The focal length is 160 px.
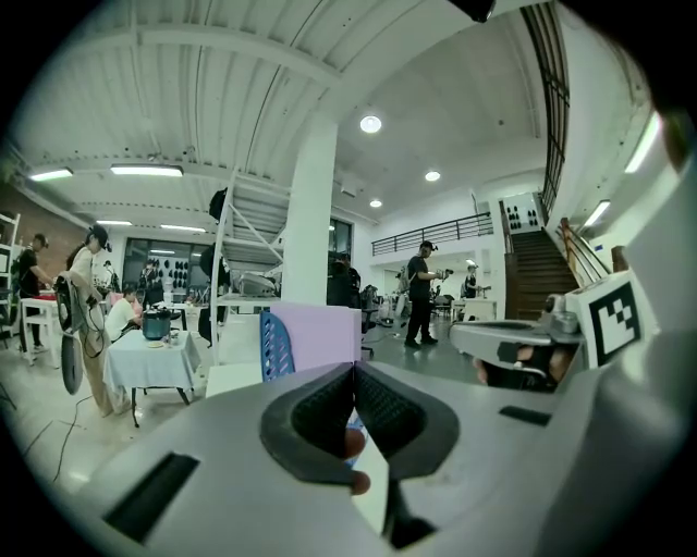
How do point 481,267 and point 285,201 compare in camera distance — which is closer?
point 285,201

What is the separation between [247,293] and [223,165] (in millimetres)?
2064

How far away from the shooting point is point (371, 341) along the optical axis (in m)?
2.66

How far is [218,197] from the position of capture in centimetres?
89.6

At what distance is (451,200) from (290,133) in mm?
6401

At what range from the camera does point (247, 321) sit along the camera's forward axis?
2096 mm

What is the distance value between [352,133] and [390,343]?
5824mm

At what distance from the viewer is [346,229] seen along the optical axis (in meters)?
8.09

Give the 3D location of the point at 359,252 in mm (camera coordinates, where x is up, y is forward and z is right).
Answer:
(1271, 7945, 438)

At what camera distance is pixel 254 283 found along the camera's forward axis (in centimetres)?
156.9

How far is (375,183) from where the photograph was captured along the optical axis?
6.45m

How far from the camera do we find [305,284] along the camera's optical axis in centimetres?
101.3

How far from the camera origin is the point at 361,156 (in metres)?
5.04

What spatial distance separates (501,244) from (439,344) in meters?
1.78

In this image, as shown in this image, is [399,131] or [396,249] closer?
[399,131]

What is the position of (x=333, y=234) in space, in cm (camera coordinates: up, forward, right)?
(212.8, 765.9, -81.9)

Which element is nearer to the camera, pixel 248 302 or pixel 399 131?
pixel 248 302

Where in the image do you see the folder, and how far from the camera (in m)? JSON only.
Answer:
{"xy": [316, 336], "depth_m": 0.279}
